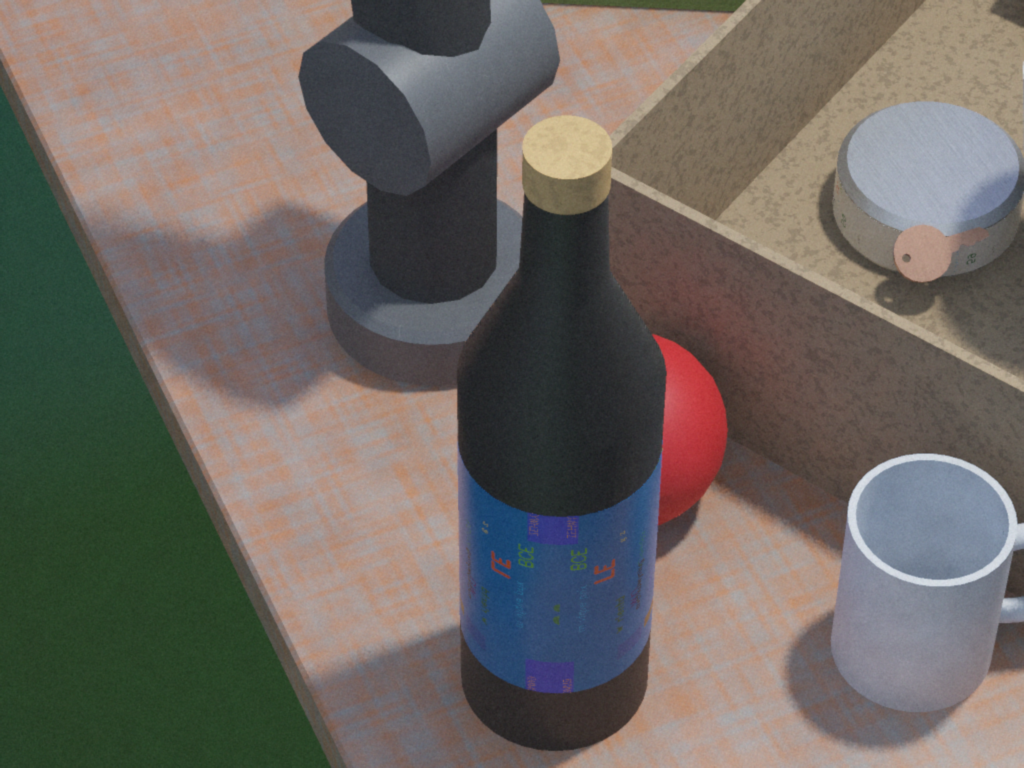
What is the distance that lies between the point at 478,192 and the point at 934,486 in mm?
229

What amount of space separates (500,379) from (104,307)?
4.679 feet

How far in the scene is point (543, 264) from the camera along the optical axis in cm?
108.8

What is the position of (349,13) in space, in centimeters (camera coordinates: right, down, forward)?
(-7.9, -18.0, 154.7)

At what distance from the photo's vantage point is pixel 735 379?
1.343 m

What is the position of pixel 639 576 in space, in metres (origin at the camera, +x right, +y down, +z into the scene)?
(0.048, 0.073, 1.205)

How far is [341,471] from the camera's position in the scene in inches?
53.53

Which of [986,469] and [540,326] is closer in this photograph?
[540,326]

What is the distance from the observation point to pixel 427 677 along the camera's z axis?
129.0cm

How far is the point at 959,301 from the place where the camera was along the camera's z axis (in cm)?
142.1

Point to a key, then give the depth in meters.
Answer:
(930, 250), 1.400 meters

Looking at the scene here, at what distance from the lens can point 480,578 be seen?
3.950 feet

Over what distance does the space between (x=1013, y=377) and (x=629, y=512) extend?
0.573ft

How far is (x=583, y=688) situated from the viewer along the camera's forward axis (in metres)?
1.237

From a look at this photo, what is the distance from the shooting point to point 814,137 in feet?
4.883

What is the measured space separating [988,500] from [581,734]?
0.185 m

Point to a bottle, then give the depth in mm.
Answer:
(559,467), 1132 mm

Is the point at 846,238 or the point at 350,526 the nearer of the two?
the point at 350,526
